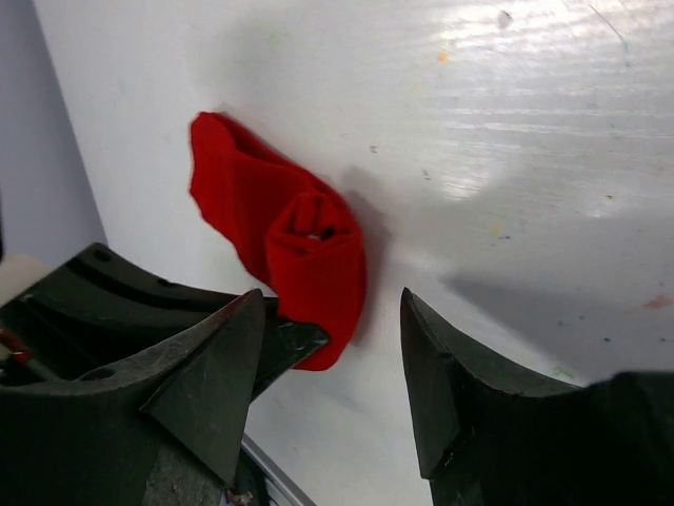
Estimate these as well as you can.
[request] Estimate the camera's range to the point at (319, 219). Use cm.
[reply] 16.3cm
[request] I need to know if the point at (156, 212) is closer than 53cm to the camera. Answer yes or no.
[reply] yes
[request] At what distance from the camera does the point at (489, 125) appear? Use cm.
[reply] 12.5cm
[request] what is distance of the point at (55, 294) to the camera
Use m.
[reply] 0.164m
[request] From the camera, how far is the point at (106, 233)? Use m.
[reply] 0.560m
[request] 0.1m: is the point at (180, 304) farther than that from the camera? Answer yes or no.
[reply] yes
